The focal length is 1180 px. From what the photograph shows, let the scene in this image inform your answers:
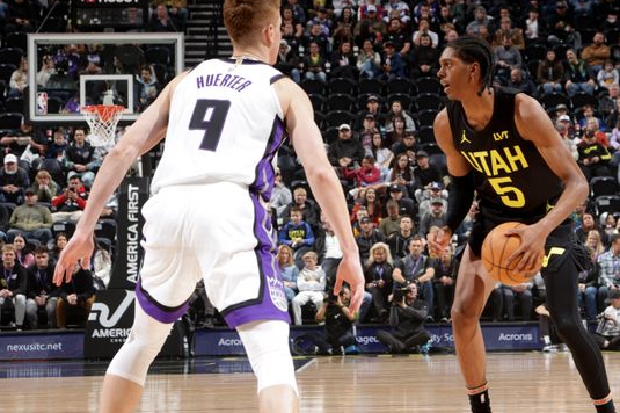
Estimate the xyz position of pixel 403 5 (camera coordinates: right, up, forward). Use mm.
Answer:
(1675, 3582, 21056)

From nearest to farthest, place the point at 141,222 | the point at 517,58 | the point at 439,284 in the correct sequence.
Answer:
the point at 141,222, the point at 439,284, the point at 517,58

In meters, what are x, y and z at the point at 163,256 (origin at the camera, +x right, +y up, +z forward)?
(-0.49, -0.17, 3.97)

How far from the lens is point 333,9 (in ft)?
70.3

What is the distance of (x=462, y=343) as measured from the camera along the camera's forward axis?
5.34 m

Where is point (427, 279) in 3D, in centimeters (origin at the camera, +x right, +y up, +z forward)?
(150, -93, 1500)

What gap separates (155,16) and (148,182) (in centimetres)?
788

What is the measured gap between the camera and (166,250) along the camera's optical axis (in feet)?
13.0

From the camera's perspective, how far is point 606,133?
18.2m

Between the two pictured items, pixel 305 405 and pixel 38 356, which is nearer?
pixel 305 405

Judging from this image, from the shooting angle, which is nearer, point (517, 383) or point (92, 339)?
point (517, 383)

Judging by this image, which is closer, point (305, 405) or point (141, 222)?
point (305, 405)

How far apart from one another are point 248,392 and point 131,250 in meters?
4.26

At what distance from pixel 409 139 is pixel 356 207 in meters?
1.72

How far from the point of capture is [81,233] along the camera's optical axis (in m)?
4.08

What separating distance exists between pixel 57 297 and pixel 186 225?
1137 centimetres

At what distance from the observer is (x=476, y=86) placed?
5.18 meters

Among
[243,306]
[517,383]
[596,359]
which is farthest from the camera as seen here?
[517,383]

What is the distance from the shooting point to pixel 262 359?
3858mm

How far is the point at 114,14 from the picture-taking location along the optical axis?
550 inches

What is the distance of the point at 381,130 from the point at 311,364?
21.6 feet

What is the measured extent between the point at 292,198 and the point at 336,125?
2032 millimetres

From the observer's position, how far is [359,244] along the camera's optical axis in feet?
51.6
